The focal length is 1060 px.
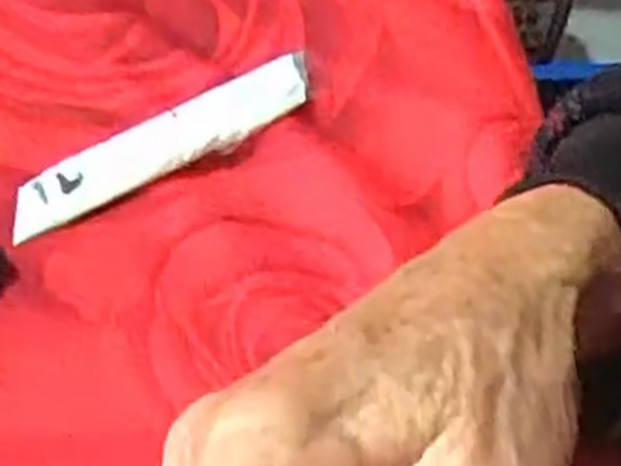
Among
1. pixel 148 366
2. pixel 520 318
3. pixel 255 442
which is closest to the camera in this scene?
pixel 255 442

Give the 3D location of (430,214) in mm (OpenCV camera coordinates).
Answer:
(35, -5, 317)

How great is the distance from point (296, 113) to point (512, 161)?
68 mm

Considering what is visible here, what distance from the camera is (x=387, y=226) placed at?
0.311m

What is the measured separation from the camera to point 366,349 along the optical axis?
0.192m

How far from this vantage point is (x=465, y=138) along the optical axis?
334mm

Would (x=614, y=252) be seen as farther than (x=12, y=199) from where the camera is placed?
No

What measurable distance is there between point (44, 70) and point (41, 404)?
118 mm

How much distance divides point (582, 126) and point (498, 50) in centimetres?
8.9

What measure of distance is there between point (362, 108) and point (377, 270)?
0.060m

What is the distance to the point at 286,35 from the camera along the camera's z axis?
35.1 cm

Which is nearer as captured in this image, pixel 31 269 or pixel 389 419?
pixel 389 419

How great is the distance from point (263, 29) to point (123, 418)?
0.466 ft

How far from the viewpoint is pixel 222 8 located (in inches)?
14.10

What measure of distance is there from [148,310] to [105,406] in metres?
0.030

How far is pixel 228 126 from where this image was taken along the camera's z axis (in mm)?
326

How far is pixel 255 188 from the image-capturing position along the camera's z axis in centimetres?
31.9

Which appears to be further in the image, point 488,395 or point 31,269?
point 31,269

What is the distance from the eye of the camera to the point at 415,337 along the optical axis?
195 millimetres

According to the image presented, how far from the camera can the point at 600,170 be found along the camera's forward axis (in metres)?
0.276

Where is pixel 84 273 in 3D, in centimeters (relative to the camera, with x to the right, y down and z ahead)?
(-6.5, 1.2, 30.1)

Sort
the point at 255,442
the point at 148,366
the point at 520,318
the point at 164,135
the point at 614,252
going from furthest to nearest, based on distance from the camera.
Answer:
the point at 164,135, the point at 148,366, the point at 614,252, the point at 520,318, the point at 255,442

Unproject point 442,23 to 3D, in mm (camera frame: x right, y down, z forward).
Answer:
(44, -70, 362)
